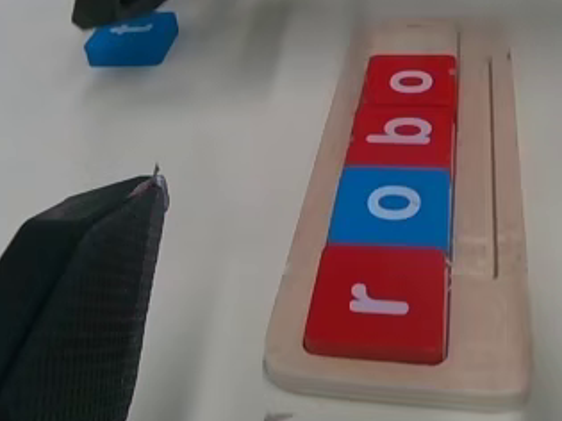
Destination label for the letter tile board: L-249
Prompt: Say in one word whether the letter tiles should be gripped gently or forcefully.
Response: Gently

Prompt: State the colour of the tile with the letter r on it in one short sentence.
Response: The tile with the letter r is red.

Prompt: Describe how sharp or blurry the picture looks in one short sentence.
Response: The picture looks somewhat soft and blurry.

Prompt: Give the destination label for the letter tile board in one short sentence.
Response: The destination label for the letter tile board is L-249.

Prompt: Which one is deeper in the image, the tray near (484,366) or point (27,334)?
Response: The tray near (484,366)

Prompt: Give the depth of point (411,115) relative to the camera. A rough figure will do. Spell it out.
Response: Two hundred thirty-five millimetres

